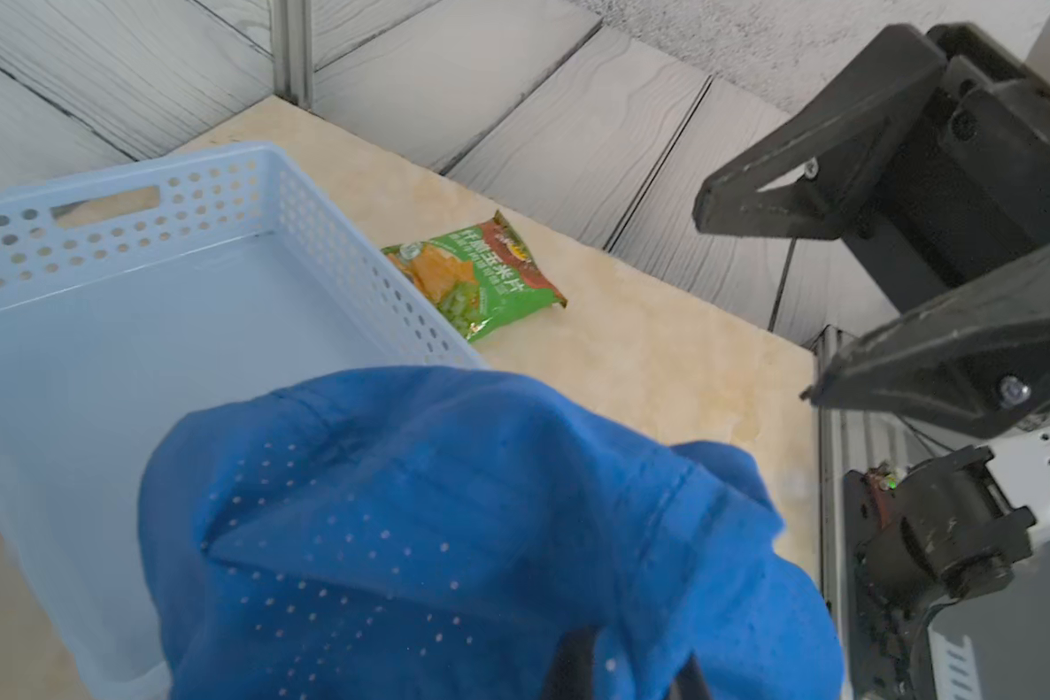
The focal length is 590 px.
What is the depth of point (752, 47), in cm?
57.7
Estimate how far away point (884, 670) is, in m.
0.460
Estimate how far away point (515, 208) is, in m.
0.747
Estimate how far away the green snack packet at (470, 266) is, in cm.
55.7
